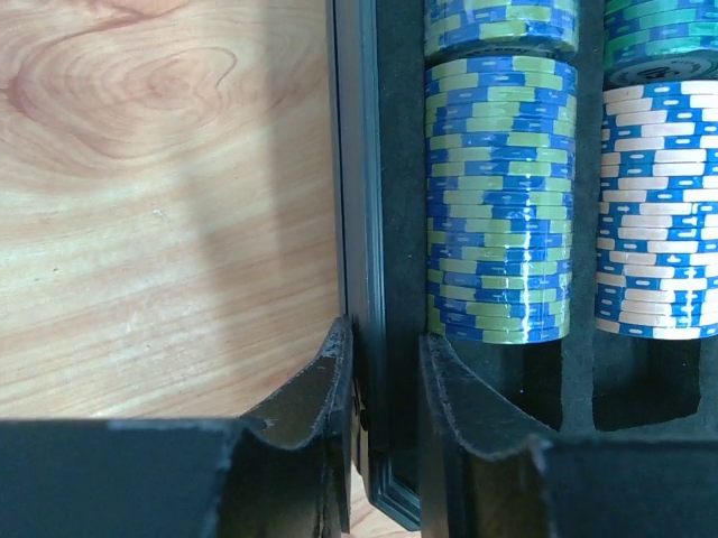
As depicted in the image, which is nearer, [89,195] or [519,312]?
[519,312]

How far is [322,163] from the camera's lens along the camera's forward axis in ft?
0.542

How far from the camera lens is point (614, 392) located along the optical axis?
0.510 ft

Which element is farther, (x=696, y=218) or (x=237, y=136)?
(x=237, y=136)

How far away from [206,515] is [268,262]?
13.7 centimetres

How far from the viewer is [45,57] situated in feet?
0.475

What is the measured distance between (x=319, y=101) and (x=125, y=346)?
0.101 metres

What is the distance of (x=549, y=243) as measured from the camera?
111mm

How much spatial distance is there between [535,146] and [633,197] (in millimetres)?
39

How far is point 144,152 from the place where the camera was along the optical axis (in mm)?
153

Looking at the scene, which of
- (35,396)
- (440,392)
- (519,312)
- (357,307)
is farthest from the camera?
(35,396)

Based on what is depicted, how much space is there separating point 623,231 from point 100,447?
0.131 metres

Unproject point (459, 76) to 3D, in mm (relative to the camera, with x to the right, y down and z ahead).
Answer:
(23, -44, 109)

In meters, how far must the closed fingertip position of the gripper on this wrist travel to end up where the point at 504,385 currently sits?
0.041

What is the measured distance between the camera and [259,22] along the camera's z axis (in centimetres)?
15.6

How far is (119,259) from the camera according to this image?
0.509ft

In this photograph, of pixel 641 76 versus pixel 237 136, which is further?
pixel 237 136

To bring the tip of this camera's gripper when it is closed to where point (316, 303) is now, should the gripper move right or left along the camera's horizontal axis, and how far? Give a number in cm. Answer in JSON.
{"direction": "left", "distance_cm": 2.4}

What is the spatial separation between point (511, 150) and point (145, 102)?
0.111 metres

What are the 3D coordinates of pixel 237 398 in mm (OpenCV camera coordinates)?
(-41, 44, 168)

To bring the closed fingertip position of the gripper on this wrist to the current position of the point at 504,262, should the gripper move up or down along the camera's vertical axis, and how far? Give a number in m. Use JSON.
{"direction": "up", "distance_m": 0.020}

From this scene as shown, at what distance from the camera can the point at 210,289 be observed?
0.532ft

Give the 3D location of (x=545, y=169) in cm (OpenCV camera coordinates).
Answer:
(4.3, -2.3, 10.8)

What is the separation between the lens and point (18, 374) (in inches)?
6.02

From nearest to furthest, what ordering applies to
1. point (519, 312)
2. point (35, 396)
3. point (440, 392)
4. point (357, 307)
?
point (440, 392) → point (519, 312) → point (357, 307) → point (35, 396)

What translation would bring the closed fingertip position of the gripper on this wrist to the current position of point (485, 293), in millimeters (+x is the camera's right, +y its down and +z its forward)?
(20, -13, -37)

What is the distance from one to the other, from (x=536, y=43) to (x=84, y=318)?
0.490ft
